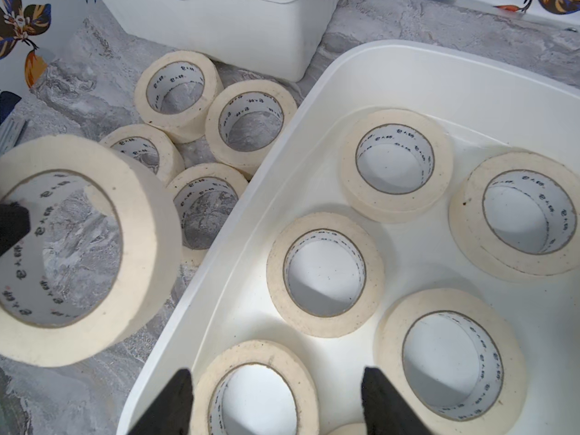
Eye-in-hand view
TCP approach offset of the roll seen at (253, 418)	122 mm
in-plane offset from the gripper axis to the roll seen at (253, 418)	Left by 27 mm, down by 215 mm
